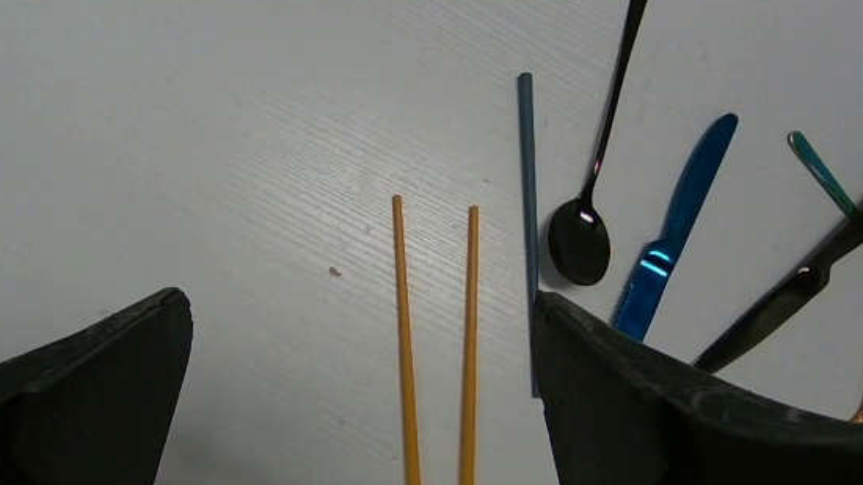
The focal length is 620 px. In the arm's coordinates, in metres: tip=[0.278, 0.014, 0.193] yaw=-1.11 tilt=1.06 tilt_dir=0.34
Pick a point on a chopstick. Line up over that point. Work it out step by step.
Chopstick: at (408, 390)
Going straight down, the gripper lands at: (301, 320)
Error right in the picture ≈ 0.059 m
Error up in the picture ≈ -0.037 m
Picture right, in the arm's axes = (cos(yaw), sin(yaw)) = (cos(-1.11), sin(-1.11)) = (0.445, -0.896)
Picture up, in the arm's axes = (-sin(yaw), cos(yaw)) = (0.896, 0.445)
Move = error right · picture right + error up · picture up = 0.059 · (0.445, -0.896) + (-0.037) · (0.896, 0.445) = (-0.007, -0.069) m
Target = tip + move = (0.278, 0.014) + (-0.007, -0.069) = (0.271, -0.055) m
Length of the move = √((-0.007)² + (-0.069)²) = 0.069 m
Lined up already (within 0.02 m)? 0.069 ≥ 0.02, so no
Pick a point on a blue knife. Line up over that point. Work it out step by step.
Blue knife: at (659, 256)
Going straight down, the gripper lands at: (301, 320)
Error right in the picture ≈ 0.208 m
Error up in the picture ≈ 0.039 m
Picture right, in the arm's axes = (cos(yaw), sin(yaw)) = (cos(-1.11), sin(-1.11)) = (0.445, -0.896)
Picture up, in the arm's axes = (-sin(yaw), cos(yaw)) = (0.896, 0.445)
Move = error right · picture right + error up · picture up = 0.208 · (0.445, -0.896) + 0.039 · (0.896, 0.445) = (0.128, -0.169) m
Target = tip + move = (0.278, 0.014) + (0.128, -0.169) = (0.406, -0.155) m
Length of the move = √(0.128² + (-0.169)²) = 0.212 m
Lined up already (within 0.02 m)? 0.212 ≥ 0.02, so no
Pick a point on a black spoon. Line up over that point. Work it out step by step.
Black spoon: at (578, 236)
Going straight down, the gripper lands at: (301, 320)
Error right in the picture ≈ 0.152 m
Error up in the picture ≈ 0.047 m
Picture right, in the arm's axes = (cos(yaw), sin(yaw)) = (cos(-1.11), sin(-1.11)) = (0.445, -0.896)
Picture up, in the arm's axes = (-sin(yaw), cos(yaw)) = (0.896, 0.445)
Move = error right · picture right + error up · picture up = 0.152 · (0.445, -0.896) + 0.047 · (0.896, 0.445) = (0.110, -0.115) m
Target = tip + move = (0.278, 0.014) + (0.110, -0.115) = (0.388, -0.101) m
Length of the move = √(0.110² + (-0.115)²) = 0.159 m
Lined up already (within 0.02 m)? 0.159 ≥ 0.02, so no
